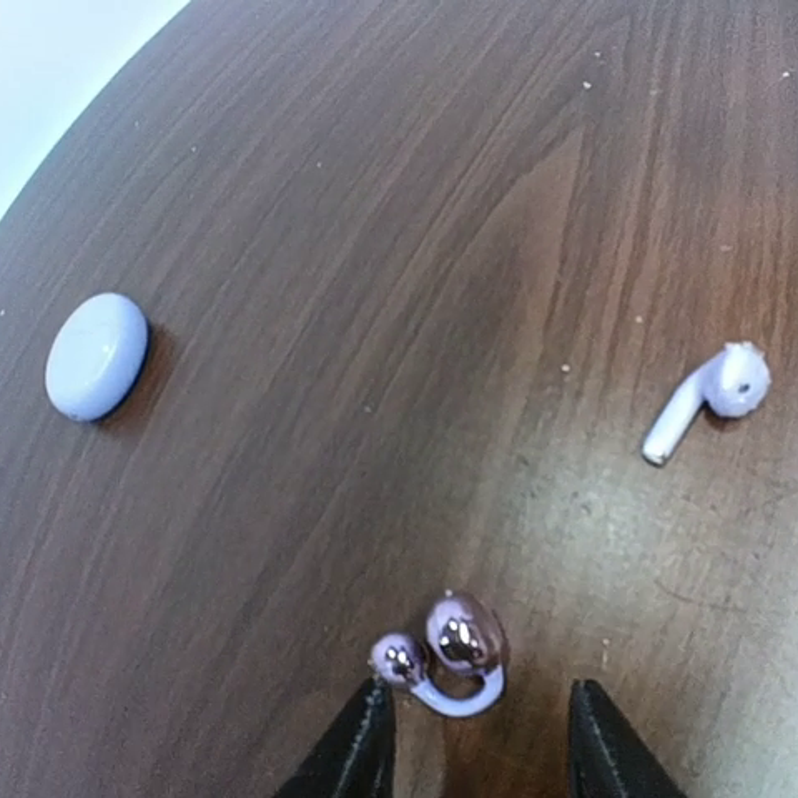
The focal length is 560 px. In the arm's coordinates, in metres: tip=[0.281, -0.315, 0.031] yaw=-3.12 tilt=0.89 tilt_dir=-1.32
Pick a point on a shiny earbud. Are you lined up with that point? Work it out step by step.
Shiny earbud: at (448, 650)
Where the gripper would land if it went straight down: (504, 700)
Offset right in the image ~ -0.010 m
Offset up in the image ~ 0.010 m
Image right, in the arm's axes = (cos(yaw), sin(yaw)) = (cos(-3.12), sin(-3.12)) = (-1.000, -0.022)
Image up, in the arm's axes = (-sin(yaw), cos(yaw)) = (0.022, -1.000)
Move = offset right * image right + offset up * image up = -0.010 * (-1.000, -0.022) + 0.010 * (0.022, -1.000) = (0.010, -0.010) m
Target = tip + move = (0.281, -0.315) + (0.010, -0.010) = (0.291, -0.325) m
Distance to move = sqrt(0.010**2 + (-0.010)**2) = 0.014 m
Lined up (within 0.02 m)? 0.014 < 0.02, so yes
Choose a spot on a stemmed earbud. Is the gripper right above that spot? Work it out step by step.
Stemmed earbud: at (729, 383)
Where the gripper would land if it went straight down: (504, 700)
Offset right in the image ~ 0.052 m
Offset up in the image ~ 0.062 m
Image right, in the arm's axes = (cos(yaw), sin(yaw)) = (cos(-3.12), sin(-3.12)) = (-1.000, -0.022)
Image up, in the arm's axes = (-sin(yaw), cos(yaw)) = (0.022, -1.000)
Move = offset right * image right + offset up * image up = 0.052 * (-1.000, -0.022) + 0.062 * (0.022, -1.000) = (-0.051, -0.063) m
Target = tip + move = (0.281, -0.315) + (-0.051, -0.063) = (0.230, -0.378) m
Distance to move = sqrt((-0.051)**2 + (-0.063)**2) = 0.081 m
Lined up (within 0.02 m)? 0.081 >= 0.02, so no
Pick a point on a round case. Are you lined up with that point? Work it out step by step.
Round case: at (97, 353)
Where the gripper would land if it went straight down: (504, 700)
Offset right in the image ~ -0.138 m
Offset up in the image ~ 0.097 m
Image right, in the arm's axes = (cos(yaw), sin(yaw)) = (cos(-3.12), sin(-3.12)) = (-1.000, -0.022)
Image up, in the arm's axes = (-sin(yaw), cos(yaw)) = (0.022, -1.000)
Move = offset right * image right + offset up * image up = -0.138 * (-1.000, -0.022) + 0.097 * (0.022, -1.000) = (0.140, -0.094) m
Target = tip + move = (0.281, -0.315) + (0.140, -0.094) = (0.421, -0.409) m
Distance to move = sqrt(0.140**2 + (-0.094)**2) = 0.169 m
Lined up (within 0.02 m)? 0.169 >= 0.02, so no
